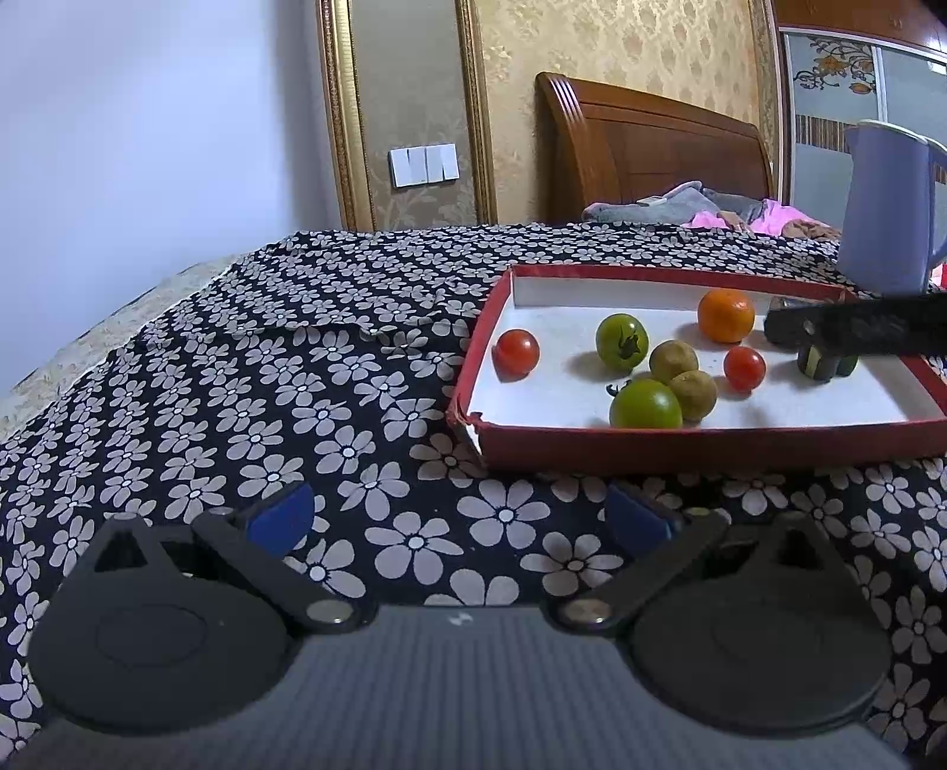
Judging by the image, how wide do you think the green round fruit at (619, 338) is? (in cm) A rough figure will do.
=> 3 centimetres.
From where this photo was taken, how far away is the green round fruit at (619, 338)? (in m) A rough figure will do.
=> 0.24 metres.
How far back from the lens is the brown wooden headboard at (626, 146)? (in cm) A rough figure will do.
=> 120 centimetres.
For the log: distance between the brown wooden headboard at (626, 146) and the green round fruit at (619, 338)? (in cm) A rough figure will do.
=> 128 centimetres.
